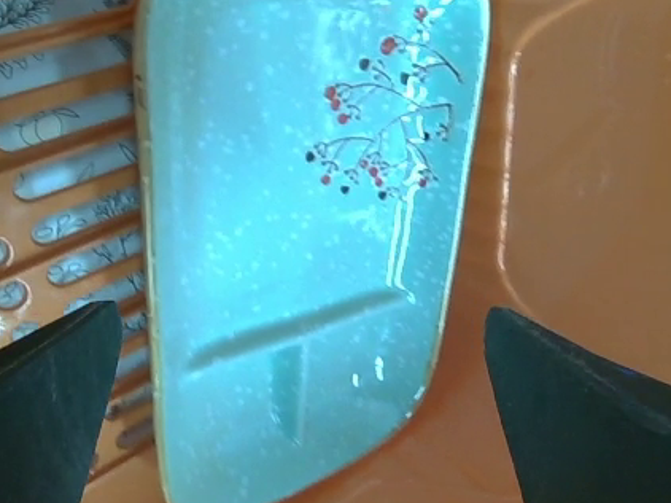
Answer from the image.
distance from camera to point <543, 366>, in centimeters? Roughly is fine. Point <543, 366> sits about 12cm away.
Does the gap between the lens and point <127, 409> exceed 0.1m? yes
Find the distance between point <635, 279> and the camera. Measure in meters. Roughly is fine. Somewhere near 0.23m.
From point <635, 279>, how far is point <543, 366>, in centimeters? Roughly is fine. Roughly 14cm.
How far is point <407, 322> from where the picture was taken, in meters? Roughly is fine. It's 0.28m away.
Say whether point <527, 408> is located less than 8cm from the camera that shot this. no
